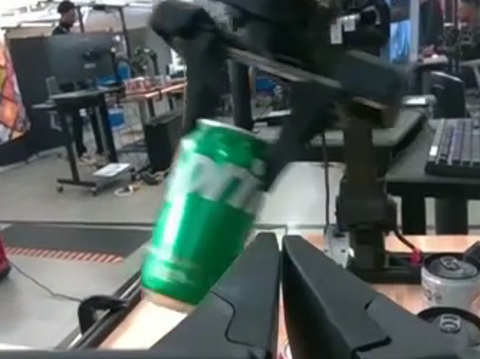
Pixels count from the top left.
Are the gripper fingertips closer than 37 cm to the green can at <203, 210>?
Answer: yes
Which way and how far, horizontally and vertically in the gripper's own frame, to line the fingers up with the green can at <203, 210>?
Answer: left by 3.1 cm / down by 6.5 cm
